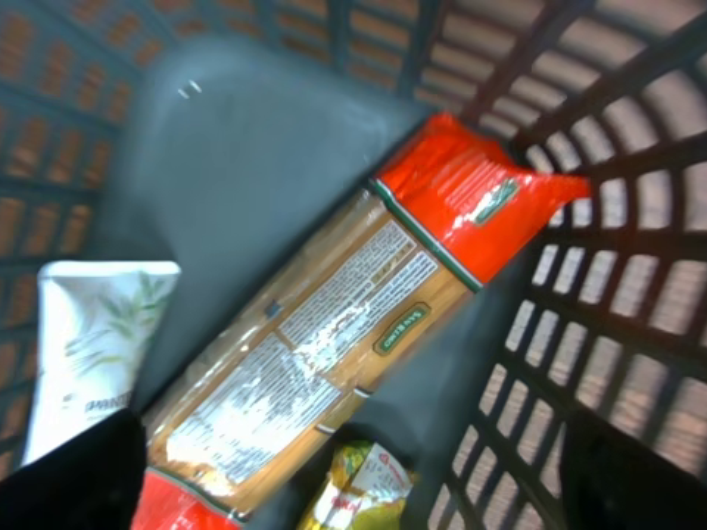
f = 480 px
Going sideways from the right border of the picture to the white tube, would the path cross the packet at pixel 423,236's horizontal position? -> yes
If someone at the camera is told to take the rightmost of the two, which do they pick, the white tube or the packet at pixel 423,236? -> the packet
